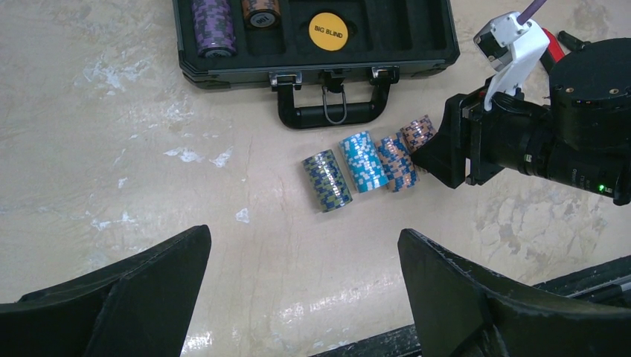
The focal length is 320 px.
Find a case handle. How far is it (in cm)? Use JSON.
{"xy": [325, 115], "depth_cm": 38.4}
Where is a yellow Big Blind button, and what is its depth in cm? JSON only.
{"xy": [327, 26], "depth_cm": 38.0}
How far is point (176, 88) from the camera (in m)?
0.366
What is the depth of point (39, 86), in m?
0.333
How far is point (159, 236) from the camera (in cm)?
35.1
